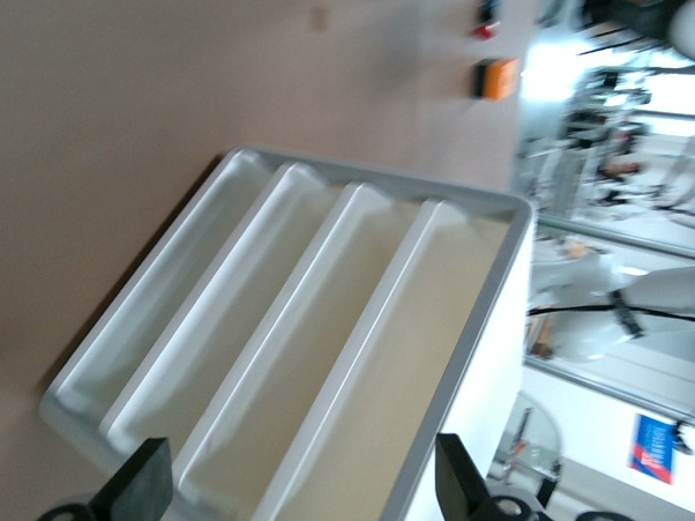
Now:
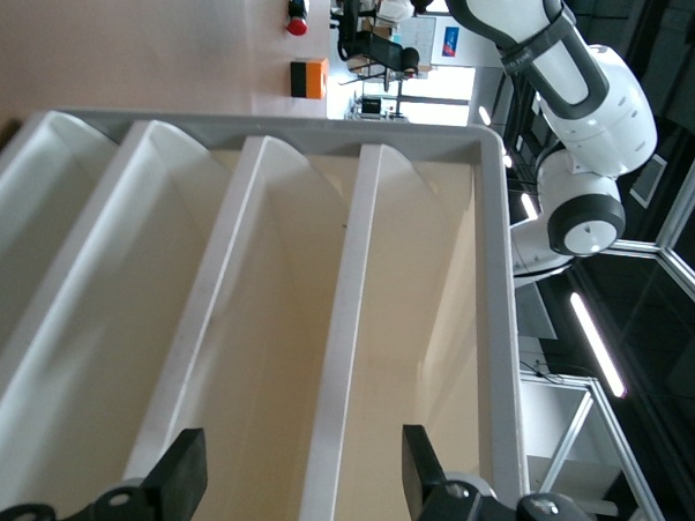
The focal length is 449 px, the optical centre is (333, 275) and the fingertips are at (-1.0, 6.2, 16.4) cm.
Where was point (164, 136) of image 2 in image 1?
[299, 174]
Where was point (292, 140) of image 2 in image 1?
[383, 186]
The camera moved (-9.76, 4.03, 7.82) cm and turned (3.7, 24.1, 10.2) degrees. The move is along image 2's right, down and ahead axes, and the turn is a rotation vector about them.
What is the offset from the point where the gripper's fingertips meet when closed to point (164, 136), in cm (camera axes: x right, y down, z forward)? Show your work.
Match in image 1: (299, 174)
Lens distortion: small
Without the rotation = (299, 174) rotated by (-3.7, -24.1, -10.2) degrees = (75, 219)
Disparity in x = 75 - 164 = -89 px
Pixels from centre = 75 - 333 = -258 px
Depth = (focal length * move right - pixels from centre * move ahead) / disparity = (449 * (-9.76) - (-258) * 7.82) / (-89) = (-4382.24 - (-2017.56)) / (-89) = -2364.68 / (-89) = 26.6 cm
Right of the camera = (x - centre x) * depth / focal length = (164 - 333) * 26.6 / 449 = -10.0 cm
Down from the camera = (y - centre y) * depth / focal length = (136 - 275) * 26.6 / 449 = -8.2 cm
Offset = (right, down, depth) - fingertips = (-10.0, -8.2, 26.6) - (-1.0, 6.2, 16.4) = (-9.0, -14.4, 10.2) cm
Between the fingers? no
